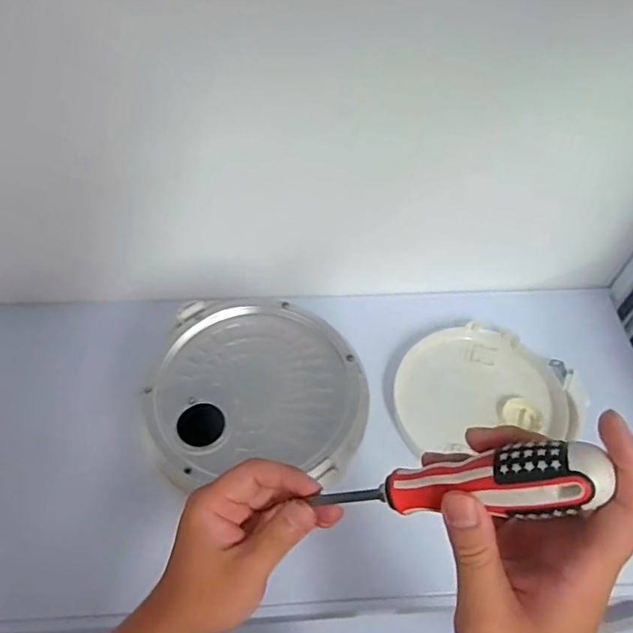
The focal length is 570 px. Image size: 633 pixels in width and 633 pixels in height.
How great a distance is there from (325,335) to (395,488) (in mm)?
237

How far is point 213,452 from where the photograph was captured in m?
0.469

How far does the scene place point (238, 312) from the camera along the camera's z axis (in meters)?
0.546

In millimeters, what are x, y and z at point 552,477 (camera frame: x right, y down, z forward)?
(109, 74, 260)

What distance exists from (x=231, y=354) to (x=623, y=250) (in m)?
0.569

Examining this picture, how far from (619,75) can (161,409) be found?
628 mm

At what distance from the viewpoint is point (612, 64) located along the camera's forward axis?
2.172ft

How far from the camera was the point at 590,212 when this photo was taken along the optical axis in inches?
30.02

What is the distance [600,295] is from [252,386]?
576 millimetres

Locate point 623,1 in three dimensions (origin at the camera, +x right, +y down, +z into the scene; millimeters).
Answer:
(335, -344, 625)

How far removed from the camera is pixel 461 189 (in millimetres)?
823

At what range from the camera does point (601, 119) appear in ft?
2.284

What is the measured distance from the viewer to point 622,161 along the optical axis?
70.4cm

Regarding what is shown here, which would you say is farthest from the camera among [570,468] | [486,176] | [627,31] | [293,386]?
[486,176]

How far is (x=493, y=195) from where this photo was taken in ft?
2.662

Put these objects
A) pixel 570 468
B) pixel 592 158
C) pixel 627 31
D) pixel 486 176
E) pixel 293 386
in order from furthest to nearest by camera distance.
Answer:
pixel 486 176, pixel 592 158, pixel 627 31, pixel 293 386, pixel 570 468

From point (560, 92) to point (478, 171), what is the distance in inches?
5.55

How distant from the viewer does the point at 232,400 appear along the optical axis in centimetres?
50.2

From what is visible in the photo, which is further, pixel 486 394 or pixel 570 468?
pixel 486 394

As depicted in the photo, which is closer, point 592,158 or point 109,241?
point 592,158

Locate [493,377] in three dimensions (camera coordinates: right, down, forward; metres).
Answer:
(0.228, 0.079, 0.729)

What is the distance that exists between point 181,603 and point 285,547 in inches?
2.71
